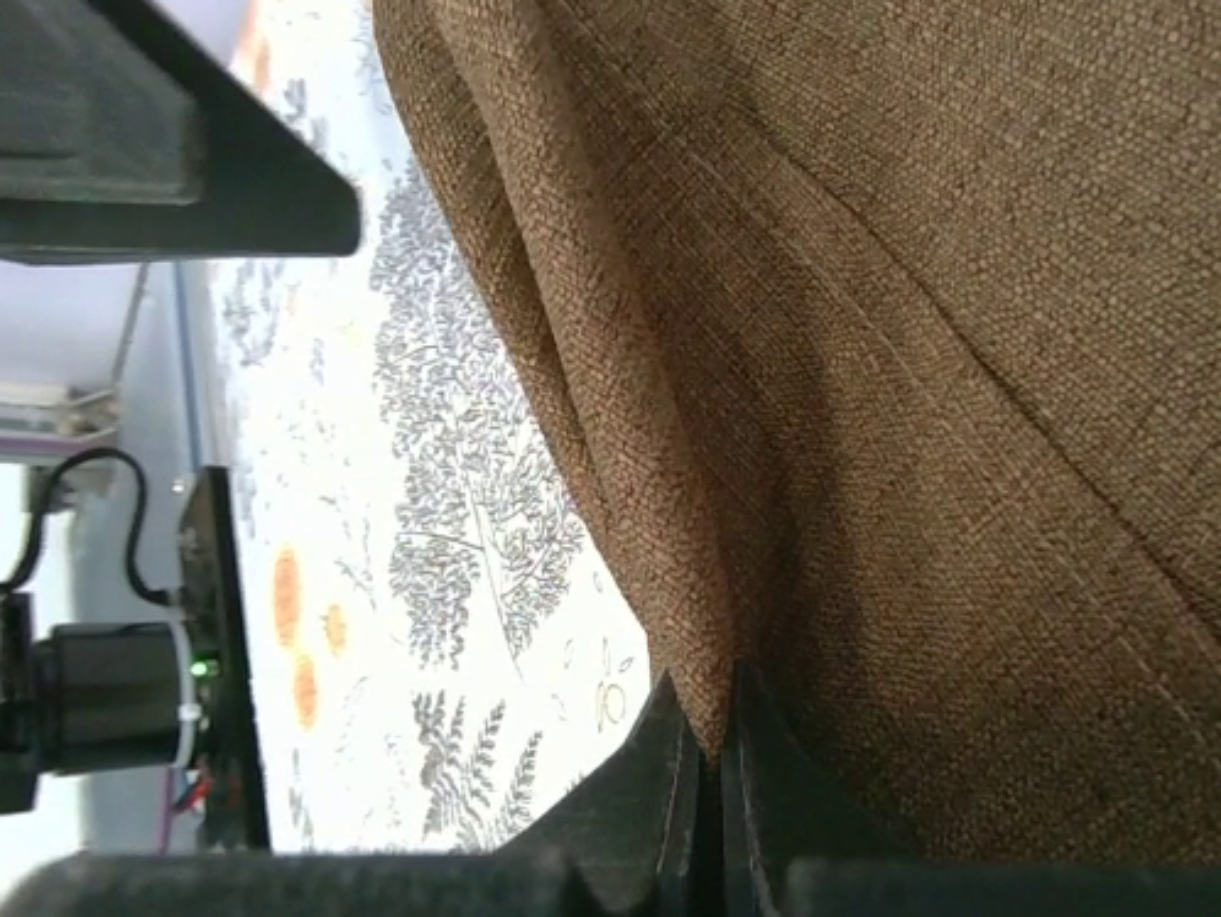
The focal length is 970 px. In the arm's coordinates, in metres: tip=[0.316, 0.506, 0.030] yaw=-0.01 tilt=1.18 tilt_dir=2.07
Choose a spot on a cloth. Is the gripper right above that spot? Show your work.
Cloth: pixel (1011, 369)
Going straight down, the gripper lands at: (717, 686)
Gap right in the picture ≈ 0.052 m
Gap up in the picture ≈ 0.040 m
Picture right, in the arm's axes = (cos(yaw), sin(yaw)) = (cos(-0.01), sin(-0.01)) = (1.000, -0.010)
Picture up, in the arm's axes = (-sin(yaw), cos(yaw)) = (0.010, 1.000)
Move = gap right × picture right + gap up × picture up = 0.052 × (1.000, -0.010) + 0.040 × (0.010, 1.000) = (0.052, 0.039) m
Goal = tip + move = (0.316, 0.506) + (0.052, 0.039) = (0.368, 0.545) m
Length of the move = √(0.052² + 0.039²) = 0.065 m
Lined up (within 0.02 m)? 0.065 ≥ 0.02, so no
